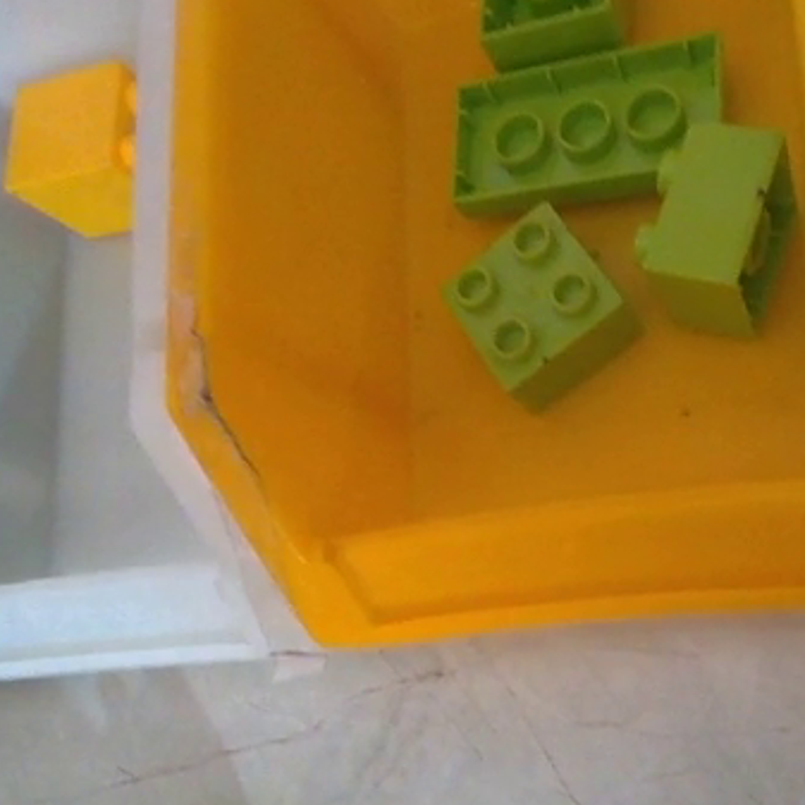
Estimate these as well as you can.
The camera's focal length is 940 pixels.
the lime green plastic brick @ (584, 127)_width (cm): 3.3
the yellow lego @ (75, 120) z distance from camera (cm): 25.4
the lime green plastic brick @ (584, 127) length estimate (cm): 6.3
closer to viewer the green lego @ (713, 254) vs the lime green plastic brick @ (584, 127): green lego
